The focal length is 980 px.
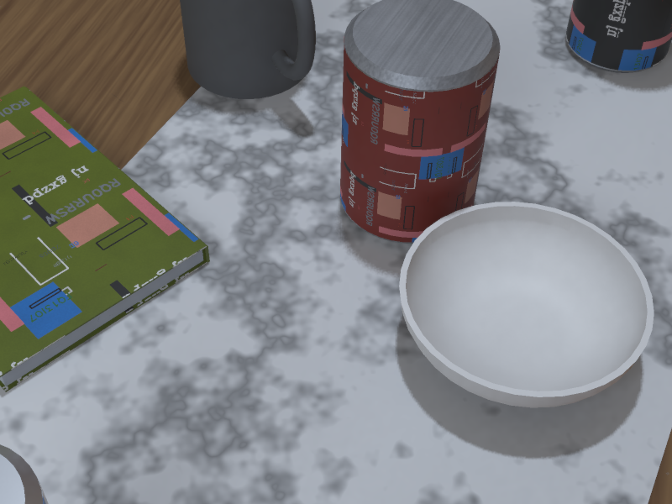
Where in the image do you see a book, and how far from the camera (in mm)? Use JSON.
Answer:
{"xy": [73, 239], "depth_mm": 500}

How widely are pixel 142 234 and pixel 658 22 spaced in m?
0.334

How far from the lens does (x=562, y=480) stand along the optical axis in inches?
16.79

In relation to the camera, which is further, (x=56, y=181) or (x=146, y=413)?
(x=56, y=181)

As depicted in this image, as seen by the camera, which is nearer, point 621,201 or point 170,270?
point 170,270

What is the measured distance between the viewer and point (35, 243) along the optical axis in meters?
0.498

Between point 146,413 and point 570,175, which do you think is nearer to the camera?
point 146,413

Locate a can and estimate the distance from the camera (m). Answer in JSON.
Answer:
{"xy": [414, 113], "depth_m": 0.449}

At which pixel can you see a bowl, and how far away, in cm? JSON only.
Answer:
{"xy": [525, 303], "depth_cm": 48.8}

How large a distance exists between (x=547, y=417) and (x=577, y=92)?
24.2 cm

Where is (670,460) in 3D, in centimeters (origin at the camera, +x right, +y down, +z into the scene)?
(14.9, 9.3, 43.6)

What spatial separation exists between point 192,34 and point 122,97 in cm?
6.1

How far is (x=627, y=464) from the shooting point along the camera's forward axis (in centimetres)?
43.2

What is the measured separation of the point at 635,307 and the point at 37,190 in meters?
0.314

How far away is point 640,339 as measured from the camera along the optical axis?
17.16 inches

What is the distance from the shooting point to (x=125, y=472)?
0.426 metres

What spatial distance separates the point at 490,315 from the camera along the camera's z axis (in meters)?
0.482

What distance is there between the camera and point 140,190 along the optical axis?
525 mm

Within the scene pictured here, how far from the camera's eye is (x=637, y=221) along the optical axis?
53.3cm

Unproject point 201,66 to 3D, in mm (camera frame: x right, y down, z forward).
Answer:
(-82, -112, 593)
